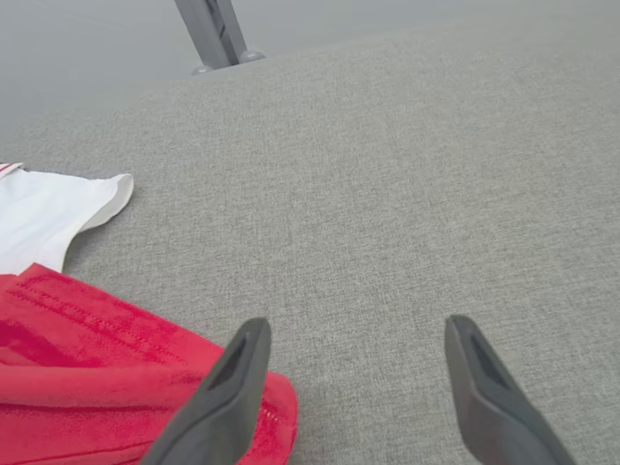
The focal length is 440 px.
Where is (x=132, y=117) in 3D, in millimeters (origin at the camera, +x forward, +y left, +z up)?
(346, 130, 83)

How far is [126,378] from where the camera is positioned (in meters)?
0.138

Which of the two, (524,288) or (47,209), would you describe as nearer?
(524,288)

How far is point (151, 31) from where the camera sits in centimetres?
62.5

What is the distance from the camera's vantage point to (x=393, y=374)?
165 millimetres

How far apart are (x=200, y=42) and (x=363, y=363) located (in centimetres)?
58.9

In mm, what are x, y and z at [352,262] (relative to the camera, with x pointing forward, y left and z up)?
(203, -20, -14)

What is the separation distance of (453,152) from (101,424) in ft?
0.681

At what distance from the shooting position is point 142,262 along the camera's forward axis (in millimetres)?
229

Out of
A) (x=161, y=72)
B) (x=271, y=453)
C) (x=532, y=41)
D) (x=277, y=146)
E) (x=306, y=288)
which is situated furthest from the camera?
(x=161, y=72)

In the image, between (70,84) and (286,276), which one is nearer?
(286,276)

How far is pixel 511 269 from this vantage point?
185 mm

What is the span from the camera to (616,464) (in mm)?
131

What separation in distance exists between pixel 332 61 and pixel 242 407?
12.24 inches

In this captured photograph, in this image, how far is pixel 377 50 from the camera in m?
0.342

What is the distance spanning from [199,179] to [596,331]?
0.219 meters

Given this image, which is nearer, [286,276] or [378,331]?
[378,331]

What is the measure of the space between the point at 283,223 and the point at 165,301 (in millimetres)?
69

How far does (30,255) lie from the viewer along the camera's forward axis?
24.3 cm

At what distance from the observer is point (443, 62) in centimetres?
30.8

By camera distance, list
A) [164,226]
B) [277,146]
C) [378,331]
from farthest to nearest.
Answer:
[277,146] → [164,226] → [378,331]

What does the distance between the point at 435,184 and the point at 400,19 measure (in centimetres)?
49.0

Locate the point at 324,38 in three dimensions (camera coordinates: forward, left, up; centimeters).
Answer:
(64.5, -2.1, 26.8)
